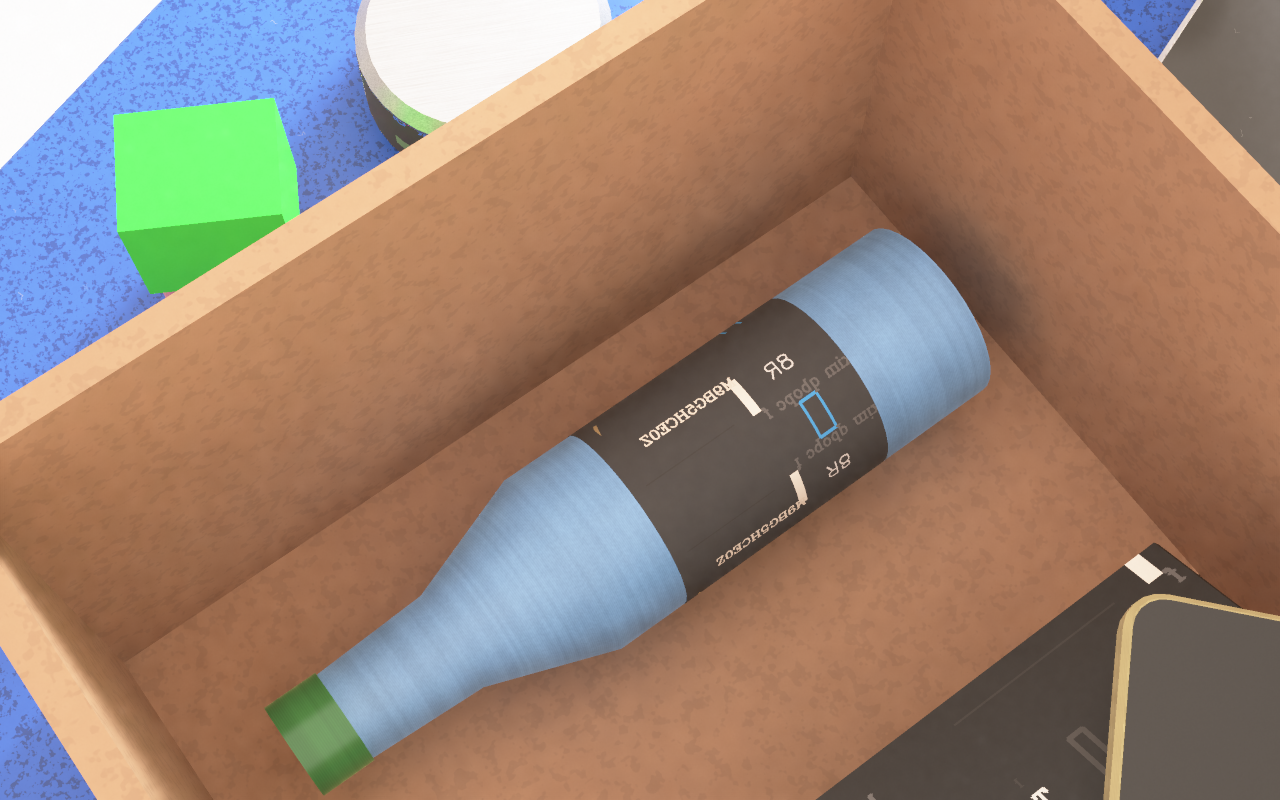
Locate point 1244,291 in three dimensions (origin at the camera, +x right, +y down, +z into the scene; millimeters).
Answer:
(151, -27, 480)

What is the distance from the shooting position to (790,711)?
57.8cm

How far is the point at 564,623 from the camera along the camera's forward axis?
539 millimetres

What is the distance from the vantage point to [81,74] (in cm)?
165.4

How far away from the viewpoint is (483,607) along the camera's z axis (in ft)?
1.764

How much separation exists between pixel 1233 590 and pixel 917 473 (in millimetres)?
101

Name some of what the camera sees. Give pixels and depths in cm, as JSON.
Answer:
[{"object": "block", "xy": [200, 186], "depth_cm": 55.5}]

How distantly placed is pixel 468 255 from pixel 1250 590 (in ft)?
0.835

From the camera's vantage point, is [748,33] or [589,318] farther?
[589,318]

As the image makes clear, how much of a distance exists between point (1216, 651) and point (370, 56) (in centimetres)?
32.8

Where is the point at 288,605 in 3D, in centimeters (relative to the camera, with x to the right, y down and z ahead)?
(-10.8, 6.3, 58.9)

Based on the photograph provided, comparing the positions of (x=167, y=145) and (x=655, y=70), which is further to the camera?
(x=167, y=145)

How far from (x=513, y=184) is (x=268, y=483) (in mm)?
119

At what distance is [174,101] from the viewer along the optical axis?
658mm

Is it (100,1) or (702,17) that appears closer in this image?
(702,17)

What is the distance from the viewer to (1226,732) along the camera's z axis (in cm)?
45.3

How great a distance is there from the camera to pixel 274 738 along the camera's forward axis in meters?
0.573

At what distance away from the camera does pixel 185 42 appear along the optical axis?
667 millimetres
